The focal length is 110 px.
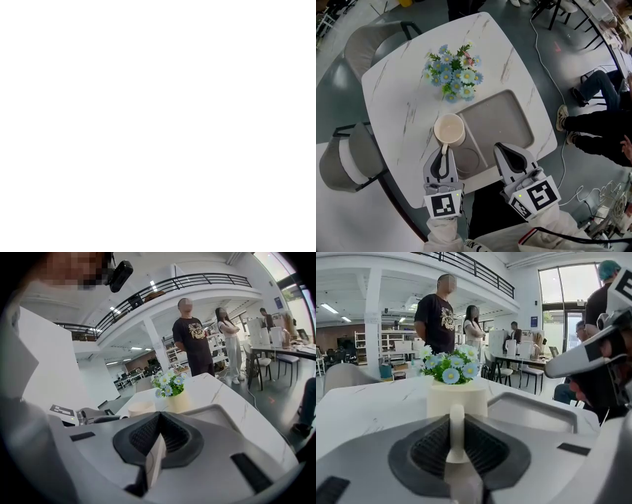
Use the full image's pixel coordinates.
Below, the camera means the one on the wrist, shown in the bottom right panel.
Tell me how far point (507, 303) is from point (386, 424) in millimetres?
4941

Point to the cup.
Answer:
(455, 400)

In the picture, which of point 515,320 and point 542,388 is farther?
point 515,320

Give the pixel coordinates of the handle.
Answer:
[455, 432]

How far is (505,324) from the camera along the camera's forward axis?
16.687ft

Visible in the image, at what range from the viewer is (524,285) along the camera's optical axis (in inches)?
156.86

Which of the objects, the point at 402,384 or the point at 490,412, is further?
the point at 402,384

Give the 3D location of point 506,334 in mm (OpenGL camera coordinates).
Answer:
(1582, 2027, -5024)

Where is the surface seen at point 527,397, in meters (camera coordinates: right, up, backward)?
(0.160, -0.062, -0.329)

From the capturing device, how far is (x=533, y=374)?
205.5 cm

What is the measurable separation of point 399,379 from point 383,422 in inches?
73.76

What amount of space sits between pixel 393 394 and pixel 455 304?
4752 millimetres

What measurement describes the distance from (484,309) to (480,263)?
240.4 centimetres

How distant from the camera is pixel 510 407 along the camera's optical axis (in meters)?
0.317

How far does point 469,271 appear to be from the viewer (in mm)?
2446

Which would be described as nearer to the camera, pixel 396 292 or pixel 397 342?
pixel 397 342

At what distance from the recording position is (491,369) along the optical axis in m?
1.806

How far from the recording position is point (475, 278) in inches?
93.49

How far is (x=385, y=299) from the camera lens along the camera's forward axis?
2496 mm
